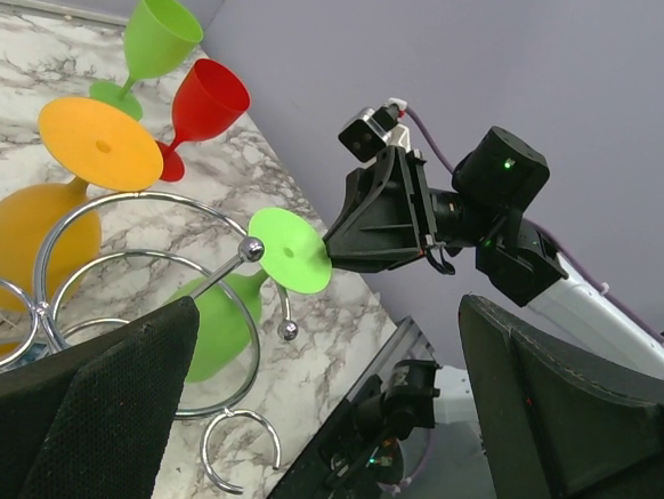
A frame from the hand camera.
Query: Pixel (244,162) vs pixel (620,10), which is nearer the lens?
Result: Pixel (620,10).
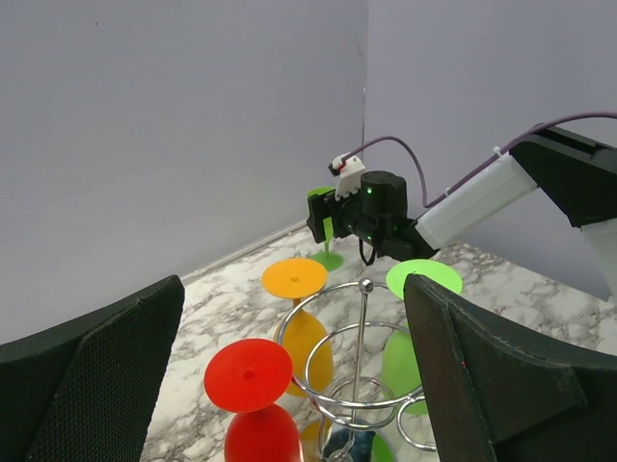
Query: Pixel (445,373) vs pixel (598,420), which is nearer the lens?
Result: Pixel (598,420).
